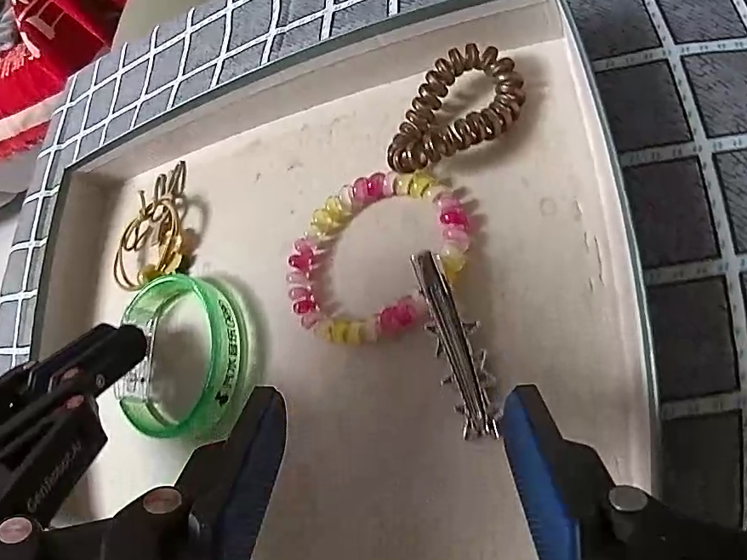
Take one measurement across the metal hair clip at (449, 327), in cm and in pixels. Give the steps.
Real size ≈ 6.3 cm
Opposite edges: (424, 252), (487, 436)
Apparent size = √((487 - 424)² + (436 - 252)²) = 194 px
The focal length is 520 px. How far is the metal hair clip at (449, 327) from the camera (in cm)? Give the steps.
Distance from the camera = focal length · real size / apparent size = 520 · 6.3 / 194 = 16.9 cm
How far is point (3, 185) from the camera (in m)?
1.225
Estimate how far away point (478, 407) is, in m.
0.161
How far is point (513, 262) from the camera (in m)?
0.173
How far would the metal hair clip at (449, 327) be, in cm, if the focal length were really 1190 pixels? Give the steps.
Distance from the camera = focal length · real size / apparent size = 1190 · 6.3 / 194 = 38.6 cm
